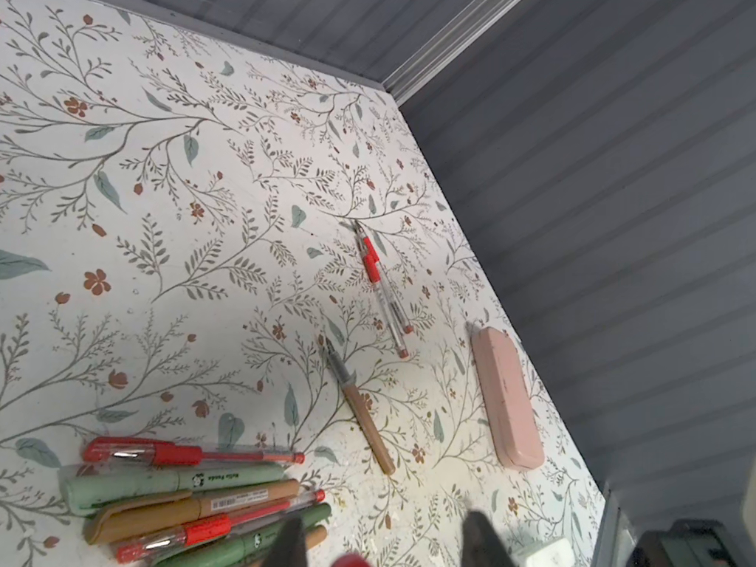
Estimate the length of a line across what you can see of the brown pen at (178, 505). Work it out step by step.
Physical size ≈ 12.4 cm
Opposite edges: (87, 529), (286, 479)
Size in the image = √((286 − 87)² + (529 − 479)²) = 205 px
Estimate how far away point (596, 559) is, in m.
0.650
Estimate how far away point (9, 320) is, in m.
0.265
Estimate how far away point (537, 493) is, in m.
0.616
